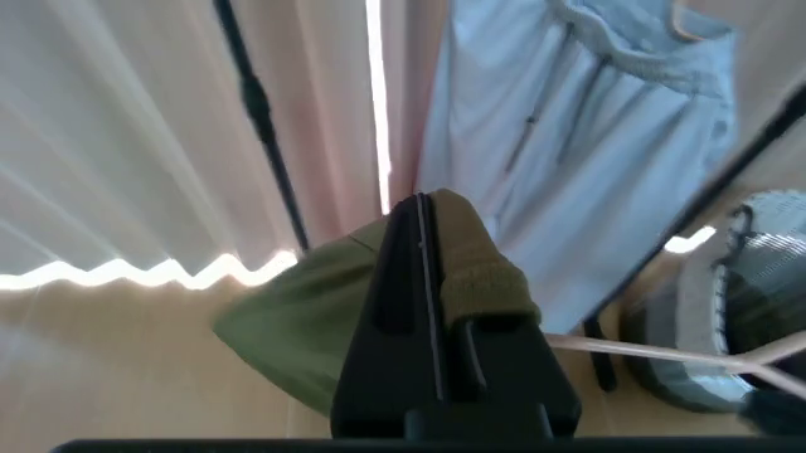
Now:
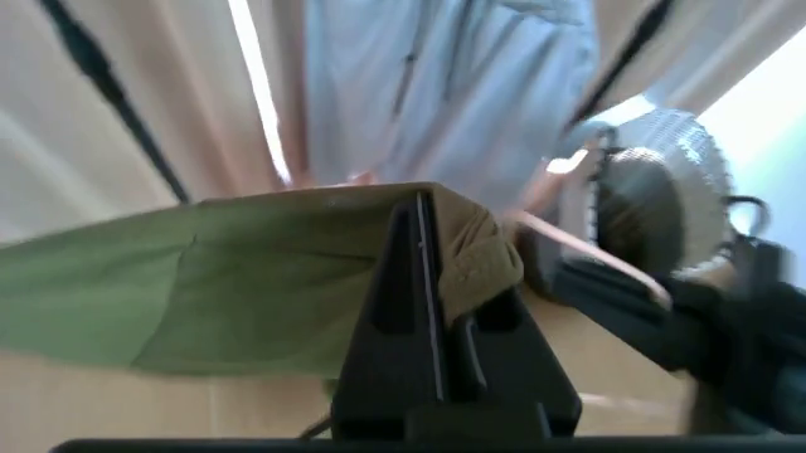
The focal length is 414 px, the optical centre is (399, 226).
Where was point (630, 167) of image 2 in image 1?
[770, 257]
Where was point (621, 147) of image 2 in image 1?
[759, 232]
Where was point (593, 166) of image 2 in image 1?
[723, 249]
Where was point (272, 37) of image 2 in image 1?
[401, 96]
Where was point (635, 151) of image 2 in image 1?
[777, 239]
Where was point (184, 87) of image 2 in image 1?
[318, 135]
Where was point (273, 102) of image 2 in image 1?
[390, 152]
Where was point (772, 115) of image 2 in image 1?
out of view
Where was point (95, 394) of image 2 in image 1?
[190, 403]
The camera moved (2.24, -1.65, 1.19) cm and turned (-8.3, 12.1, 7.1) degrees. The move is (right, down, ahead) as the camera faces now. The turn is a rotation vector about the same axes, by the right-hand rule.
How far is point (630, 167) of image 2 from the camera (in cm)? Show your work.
Same point in image 1: (770, 257)
Lens distortion: small
With the camera's turn undone = (770, 257) rotated by (8.3, -12.1, -7.1) degrees = (635, 162)
Shift in x = 635 - 630 = 5 px, too small to triangulate
Depth ≈ 107.0 cm
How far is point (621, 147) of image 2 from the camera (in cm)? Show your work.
Same point in image 1: (759, 232)
Lens distortion: small
With the camera's turn undone = (759, 232) rotated by (8.3, -12.1, -7.1) degrees = (626, 141)
Shift in y = 141 - 147 = -6 px, too small to triangulate
Depth ≈ 101.2 cm
